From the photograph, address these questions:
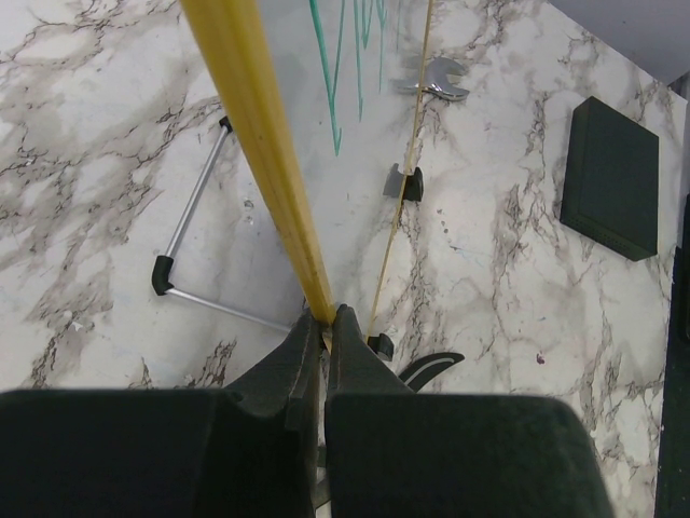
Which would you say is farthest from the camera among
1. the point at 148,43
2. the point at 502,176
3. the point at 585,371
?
the point at 502,176

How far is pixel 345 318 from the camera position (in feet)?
0.424

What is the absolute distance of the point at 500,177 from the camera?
41.5 cm

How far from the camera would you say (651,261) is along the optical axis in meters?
0.449

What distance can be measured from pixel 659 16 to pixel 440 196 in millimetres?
435

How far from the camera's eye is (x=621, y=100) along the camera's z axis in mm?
522

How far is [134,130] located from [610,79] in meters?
0.553

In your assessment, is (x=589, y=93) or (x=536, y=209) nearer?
(x=536, y=209)

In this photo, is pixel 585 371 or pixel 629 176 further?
pixel 629 176

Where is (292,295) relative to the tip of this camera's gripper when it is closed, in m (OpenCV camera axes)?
(-0.034, 0.004, 0.162)

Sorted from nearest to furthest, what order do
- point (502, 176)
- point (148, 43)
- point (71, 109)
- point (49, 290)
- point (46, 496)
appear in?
point (46, 496)
point (49, 290)
point (71, 109)
point (148, 43)
point (502, 176)

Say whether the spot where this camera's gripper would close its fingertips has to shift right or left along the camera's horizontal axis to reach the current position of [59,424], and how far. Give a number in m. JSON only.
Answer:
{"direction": "left", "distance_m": 0.016}

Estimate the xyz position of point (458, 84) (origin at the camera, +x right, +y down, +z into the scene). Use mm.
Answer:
(114, -186, 436)

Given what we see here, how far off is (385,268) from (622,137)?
32.5 centimetres

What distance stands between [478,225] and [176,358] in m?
0.275

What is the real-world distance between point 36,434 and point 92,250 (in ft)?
0.934

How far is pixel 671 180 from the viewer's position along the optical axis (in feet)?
1.639

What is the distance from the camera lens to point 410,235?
36.0 cm

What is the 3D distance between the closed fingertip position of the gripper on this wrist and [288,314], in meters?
0.162

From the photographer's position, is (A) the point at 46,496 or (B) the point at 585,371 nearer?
(A) the point at 46,496

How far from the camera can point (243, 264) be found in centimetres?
30.6

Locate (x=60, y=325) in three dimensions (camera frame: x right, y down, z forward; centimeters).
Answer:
(-17.8, 3.8, 25.8)

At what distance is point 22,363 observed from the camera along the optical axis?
246mm

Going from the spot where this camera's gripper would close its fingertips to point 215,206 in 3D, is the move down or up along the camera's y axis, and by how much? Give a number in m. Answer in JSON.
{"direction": "up", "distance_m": 0.062}

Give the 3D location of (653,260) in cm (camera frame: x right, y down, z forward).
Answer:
(32.9, -0.4, 45.0)

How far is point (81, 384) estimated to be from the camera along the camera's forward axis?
0.252m

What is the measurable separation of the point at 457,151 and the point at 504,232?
8.9 centimetres
